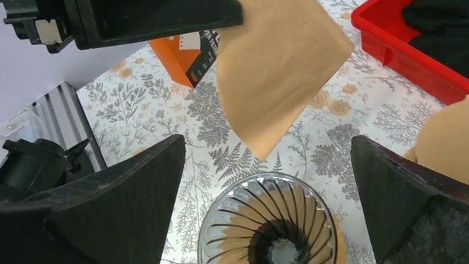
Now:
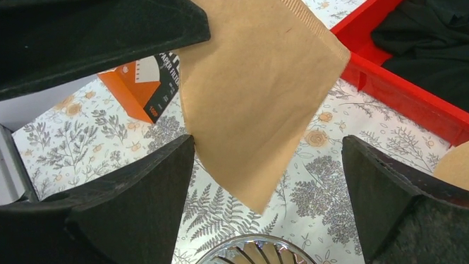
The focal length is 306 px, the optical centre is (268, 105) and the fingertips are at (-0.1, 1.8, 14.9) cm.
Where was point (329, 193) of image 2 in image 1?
[346, 157]
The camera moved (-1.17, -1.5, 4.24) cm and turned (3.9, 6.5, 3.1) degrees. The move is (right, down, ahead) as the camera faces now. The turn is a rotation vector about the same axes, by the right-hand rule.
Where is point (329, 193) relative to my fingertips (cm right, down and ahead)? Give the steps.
Match in image 1: (346, 157)
Lens distortion: small
With the camera's turn undone = (346, 157) rotated by (-3.9, -6.5, -3.1) degrees = (314, 174)
Parallax in y = 174 - 193 = -19 px
Pixels from centre = 174 - 105 = 69 px
Depth = (focal length · move down - pixels from centre · move ahead) / parallax = (306 · (-1.5) - 69 · 4.24) / (-19) = (-459 - 292.56) / (-19) = -751.56 / (-19) = 39.6 cm
Right of the camera = (x - centre x) · depth / focal length = (329 - 268) · 39.6 / 306 = 7.9 cm
Down from the camera = (y - centre y) · depth / focal length = (193 - 105) · 39.6 / 306 = 11.4 cm
Offset = (right, down, depth) - fingertips = (7.9, 11.4, 39.6) - (-0.1, 1.8, 14.9) = (8.0, 9.6, 24.7) cm
Between the fingers? no
